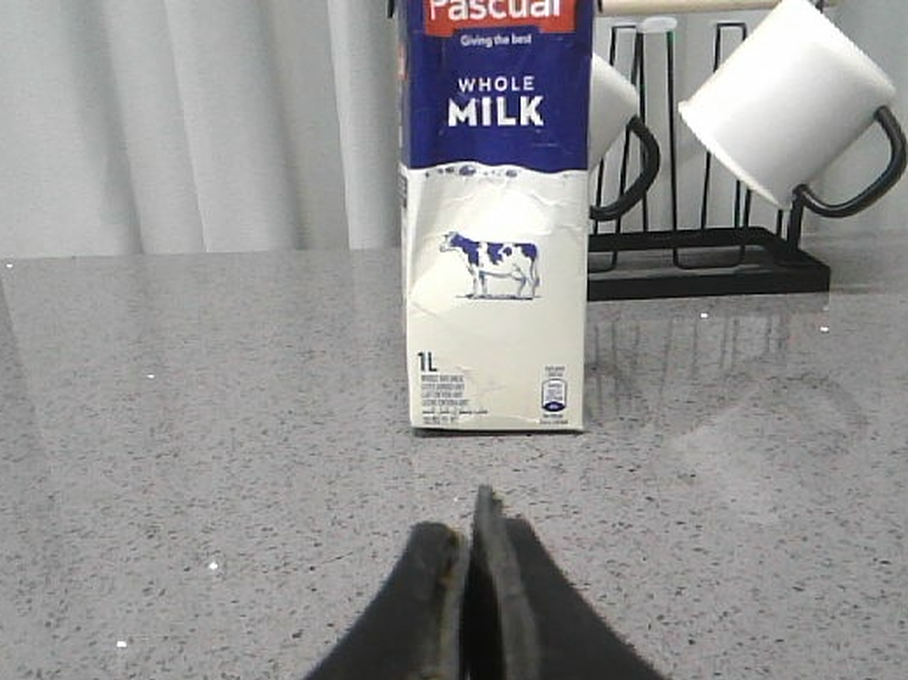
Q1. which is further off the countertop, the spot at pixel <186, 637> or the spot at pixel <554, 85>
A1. the spot at pixel <554, 85>

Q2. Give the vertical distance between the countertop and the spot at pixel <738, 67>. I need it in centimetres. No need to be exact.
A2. 14 centimetres

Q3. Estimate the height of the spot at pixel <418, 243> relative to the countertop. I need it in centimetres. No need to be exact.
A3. 9 centimetres

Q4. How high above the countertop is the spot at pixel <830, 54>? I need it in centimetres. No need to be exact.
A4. 14 centimetres

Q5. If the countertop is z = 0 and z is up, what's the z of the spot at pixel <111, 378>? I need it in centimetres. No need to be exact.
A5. 0 centimetres

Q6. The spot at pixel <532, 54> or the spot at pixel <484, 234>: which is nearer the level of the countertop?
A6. the spot at pixel <484, 234>

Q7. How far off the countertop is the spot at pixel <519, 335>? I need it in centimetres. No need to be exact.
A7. 5 centimetres

